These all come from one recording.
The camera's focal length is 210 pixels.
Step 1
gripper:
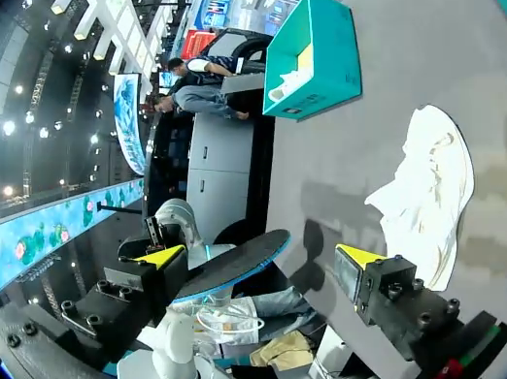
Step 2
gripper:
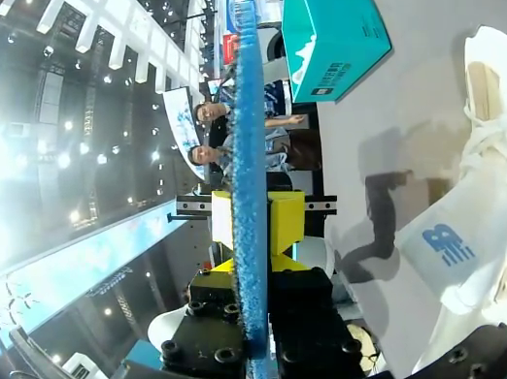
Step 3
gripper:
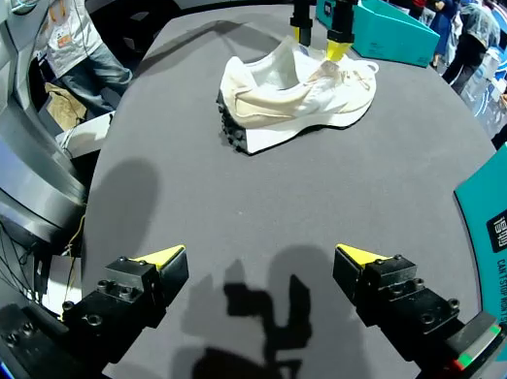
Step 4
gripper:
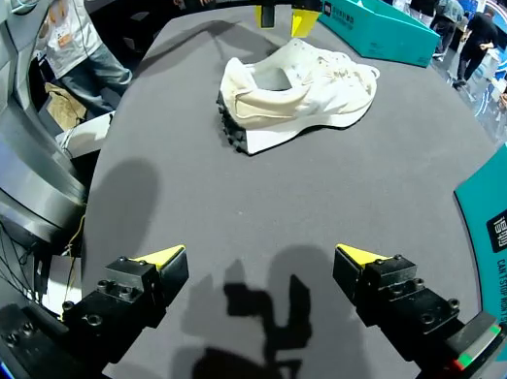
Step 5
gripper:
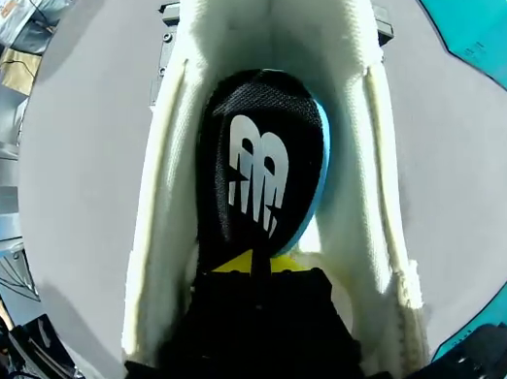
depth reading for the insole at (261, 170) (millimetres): 92
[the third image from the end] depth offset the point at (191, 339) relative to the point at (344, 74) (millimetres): -55
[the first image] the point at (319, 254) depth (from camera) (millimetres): 566
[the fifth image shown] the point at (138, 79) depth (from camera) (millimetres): 139
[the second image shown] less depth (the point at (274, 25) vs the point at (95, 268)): point at (274, 25)
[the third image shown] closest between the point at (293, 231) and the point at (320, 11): point at (293, 231)
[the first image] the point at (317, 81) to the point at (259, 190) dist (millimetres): 2431
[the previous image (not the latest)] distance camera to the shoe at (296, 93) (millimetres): 225
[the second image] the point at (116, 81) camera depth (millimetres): 4214
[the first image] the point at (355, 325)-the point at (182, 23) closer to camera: point at (355, 325)
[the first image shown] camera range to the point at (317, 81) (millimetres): 379
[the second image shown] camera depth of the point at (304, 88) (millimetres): 457
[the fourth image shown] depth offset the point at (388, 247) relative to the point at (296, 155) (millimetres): -68
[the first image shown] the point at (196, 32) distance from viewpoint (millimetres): 5049
